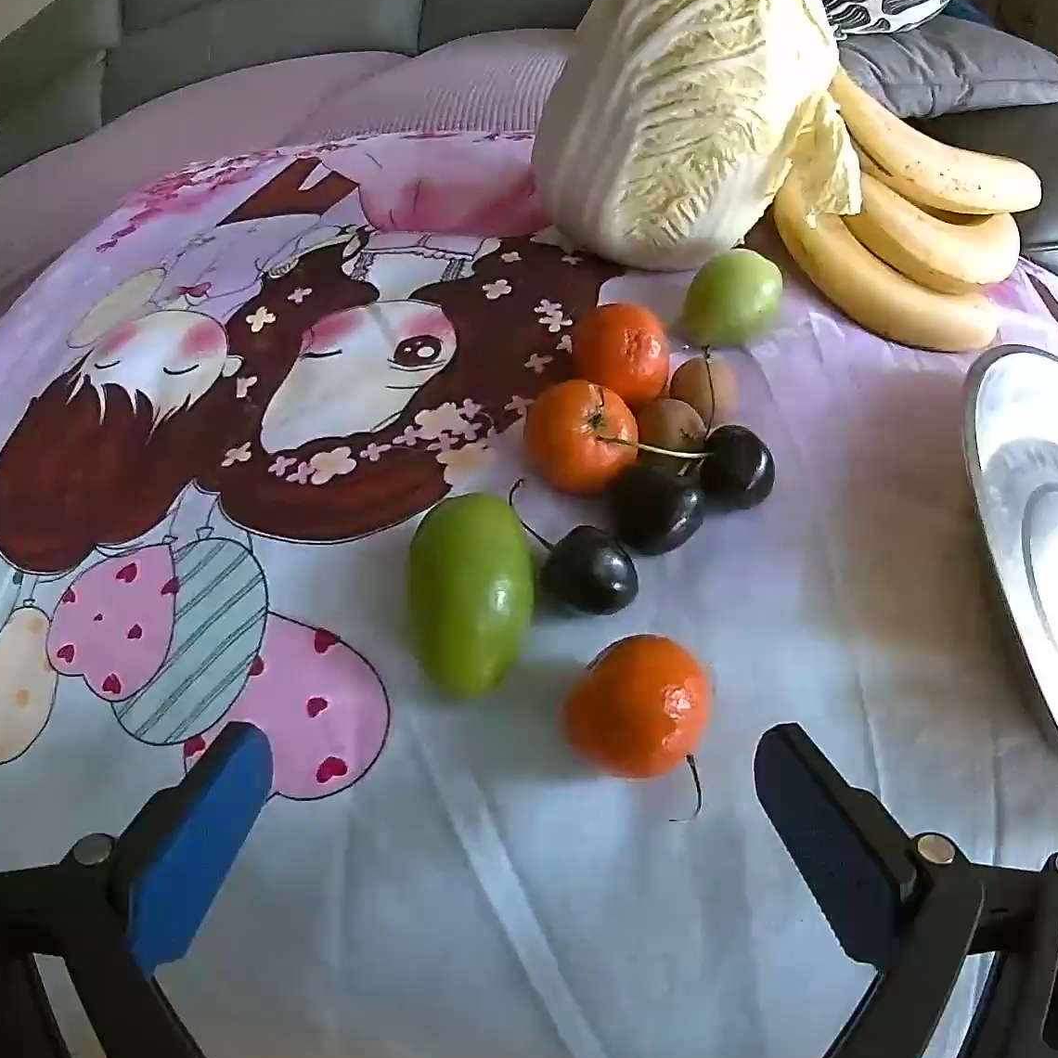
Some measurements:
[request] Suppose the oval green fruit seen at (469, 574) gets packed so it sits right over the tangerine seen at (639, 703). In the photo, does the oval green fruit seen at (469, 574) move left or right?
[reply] right
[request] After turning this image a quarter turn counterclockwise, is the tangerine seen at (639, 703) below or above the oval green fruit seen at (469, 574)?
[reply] above
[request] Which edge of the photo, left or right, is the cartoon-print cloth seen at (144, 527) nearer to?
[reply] left
